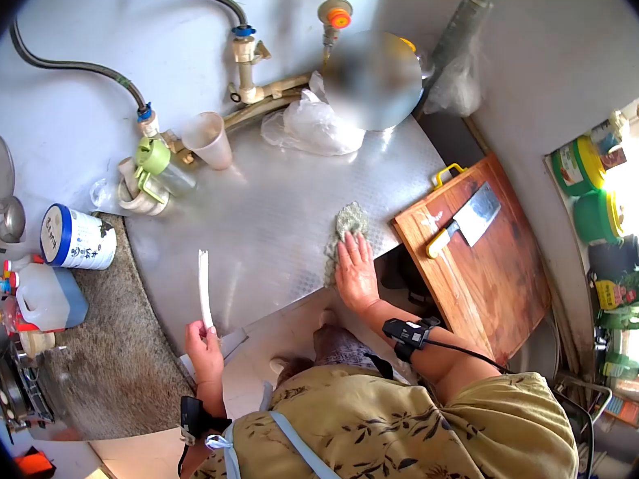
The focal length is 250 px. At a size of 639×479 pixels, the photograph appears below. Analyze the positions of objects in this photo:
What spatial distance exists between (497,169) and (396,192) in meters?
0.34

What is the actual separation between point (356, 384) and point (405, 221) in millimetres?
353

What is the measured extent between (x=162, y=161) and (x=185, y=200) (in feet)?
0.60

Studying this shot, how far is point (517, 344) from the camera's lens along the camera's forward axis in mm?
530

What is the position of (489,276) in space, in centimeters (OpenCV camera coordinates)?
(43.4, 9.5, 52.8)

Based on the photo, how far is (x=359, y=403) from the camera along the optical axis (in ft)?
0.72

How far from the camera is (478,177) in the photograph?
21.21 inches

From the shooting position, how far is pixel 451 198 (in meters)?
0.52

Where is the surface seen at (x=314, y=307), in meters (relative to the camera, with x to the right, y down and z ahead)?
(-0.028, 0.345, 1.236)

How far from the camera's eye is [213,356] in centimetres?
38.1

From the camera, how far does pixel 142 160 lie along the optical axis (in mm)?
351

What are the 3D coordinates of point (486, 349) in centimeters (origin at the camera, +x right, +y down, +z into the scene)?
(44.7, 29.9, 51.5)

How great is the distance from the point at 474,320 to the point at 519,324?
213 millimetres

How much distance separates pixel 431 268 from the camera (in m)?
0.51

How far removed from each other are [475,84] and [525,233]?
447mm

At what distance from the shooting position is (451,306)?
510 millimetres

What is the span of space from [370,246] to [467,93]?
1.469 feet

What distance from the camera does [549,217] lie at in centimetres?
48.4
